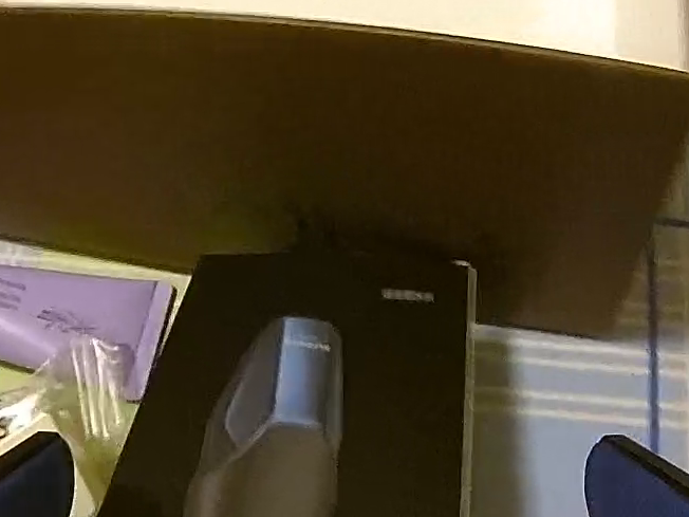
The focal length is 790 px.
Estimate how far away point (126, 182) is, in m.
0.233
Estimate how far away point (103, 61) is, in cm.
18.7
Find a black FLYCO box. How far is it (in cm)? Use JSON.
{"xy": [286, 496], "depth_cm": 16.4}
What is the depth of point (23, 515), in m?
0.109
